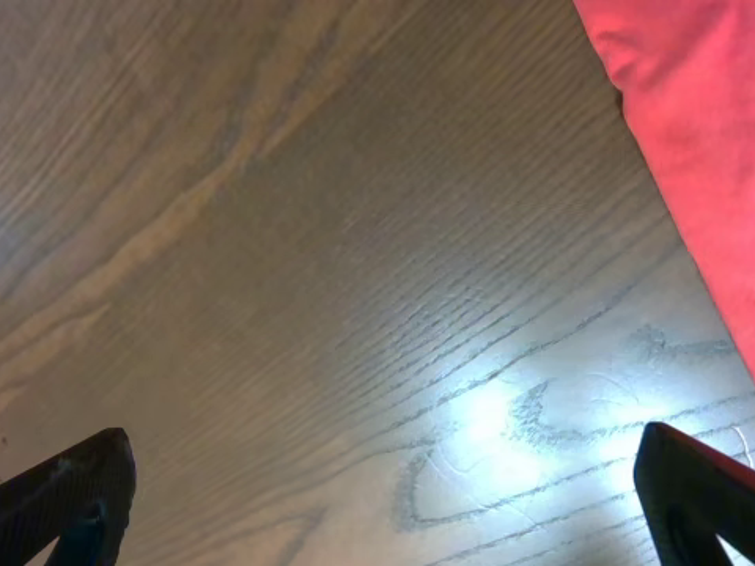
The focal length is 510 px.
**Question:** From the hand camera, give the cloth located at column 751, row 79's vertical offset from the gripper centerline. I need it in centimeters.
**Answer:** 6.1 cm up

**Question:** From the jaws, how far left or right is the cloth located at column 751, row 79 in centimeters?
**Answer:** 14.6 cm to the right

**Question:** How far must I push the gripper forward so the fingertips line up with the cloth located at column 751, row 79 in centimeters?
**Answer:** 14.4 cm

